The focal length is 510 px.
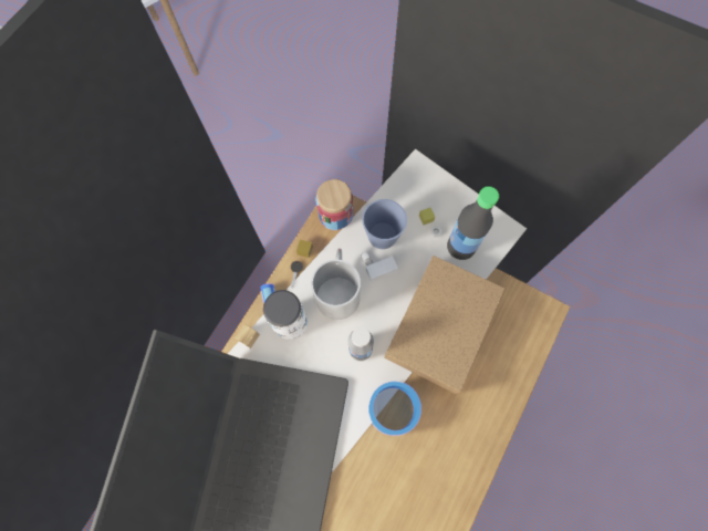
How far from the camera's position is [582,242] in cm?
204.6

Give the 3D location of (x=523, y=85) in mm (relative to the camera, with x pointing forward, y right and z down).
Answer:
(980, 323, -342)

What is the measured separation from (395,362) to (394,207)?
0.295m

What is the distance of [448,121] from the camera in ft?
3.913

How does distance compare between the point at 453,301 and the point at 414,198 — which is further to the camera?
the point at 414,198

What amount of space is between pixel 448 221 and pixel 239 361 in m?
0.499

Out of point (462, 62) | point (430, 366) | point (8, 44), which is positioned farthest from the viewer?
point (462, 62)

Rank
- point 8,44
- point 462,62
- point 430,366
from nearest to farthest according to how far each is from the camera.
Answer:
point 8,44 → point 430,366 → point 462,62

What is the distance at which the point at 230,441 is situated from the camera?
916mm

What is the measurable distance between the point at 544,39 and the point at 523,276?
3.139 ft

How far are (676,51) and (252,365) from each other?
860mm

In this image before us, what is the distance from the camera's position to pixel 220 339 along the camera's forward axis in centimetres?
193.4

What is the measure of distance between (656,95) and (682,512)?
154.8 cm

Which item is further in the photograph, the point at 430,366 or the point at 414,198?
the point at 414,198

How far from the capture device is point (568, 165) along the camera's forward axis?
1.111 m

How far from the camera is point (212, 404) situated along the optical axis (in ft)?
2.982

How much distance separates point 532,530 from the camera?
1.722 m

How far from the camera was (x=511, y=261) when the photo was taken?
1650mm

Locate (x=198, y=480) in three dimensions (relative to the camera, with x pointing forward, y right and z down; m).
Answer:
(0.881, -0.266, 0.368)

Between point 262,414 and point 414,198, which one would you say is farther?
point 414,198

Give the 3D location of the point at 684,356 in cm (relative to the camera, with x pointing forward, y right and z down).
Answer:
(190.1, 121.9, 33.7)

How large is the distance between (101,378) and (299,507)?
753mm

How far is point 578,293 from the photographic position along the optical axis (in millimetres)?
1980
